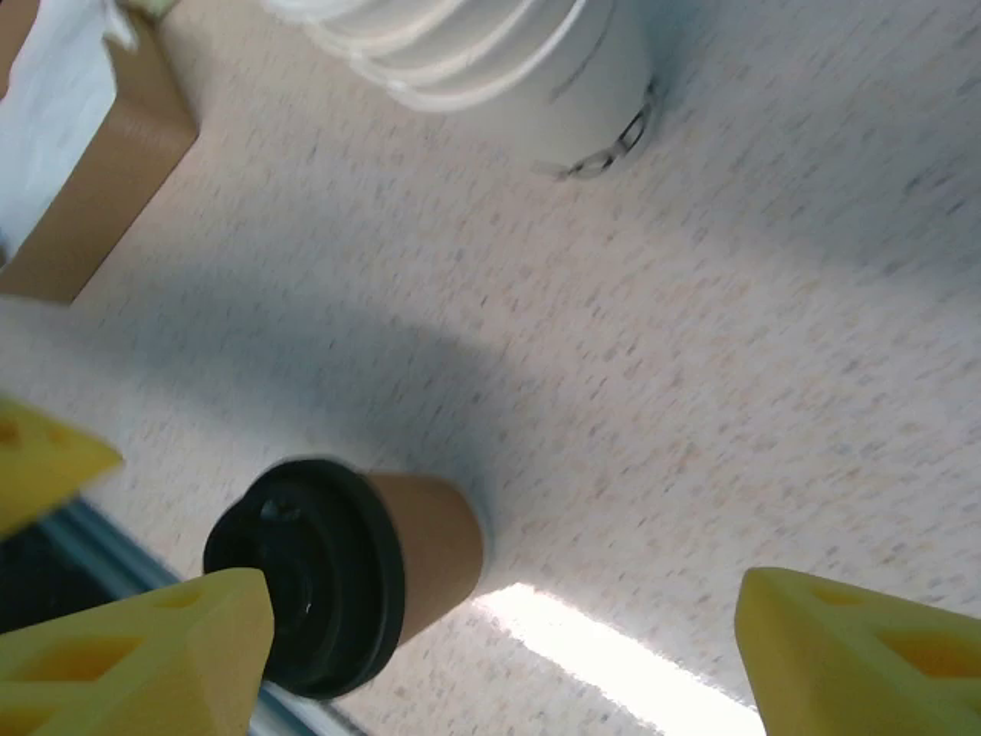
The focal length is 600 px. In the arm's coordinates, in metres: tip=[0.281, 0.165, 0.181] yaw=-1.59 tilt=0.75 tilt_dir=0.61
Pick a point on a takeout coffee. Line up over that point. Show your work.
Takeout coffee: at (330, 575)
Spot straight below the gripper: (704, 503)
Gap right in the image ≈ -0.104 m
Gap up in the image ≈ -0.019 m
Image right, in the arm's axes = (cos(yaw), sin(yaw)) = (cos(-1.59), sin(-1.59)) = (-0.019, -1.000)
Image up, in the arm's axes = (-sin(yaw), cos(yaw)) = (1.000, -0.019)
Move = gap right × image right + gap up × image up = -0.104 × (-0.019, -1.000) + (-0.019) × (1.000, -0.019) = (-0.017, 0.104) m
Target = tip + move = (0.281, 0.165) + (-0.017, 0.104) = (0.264, 0.269) m
Length of the move = √((-0.017)² + 0.104²) = 0.105 m
Lined up before moving (within 0.02 m)? 0.105 ≥ 0.02, so no
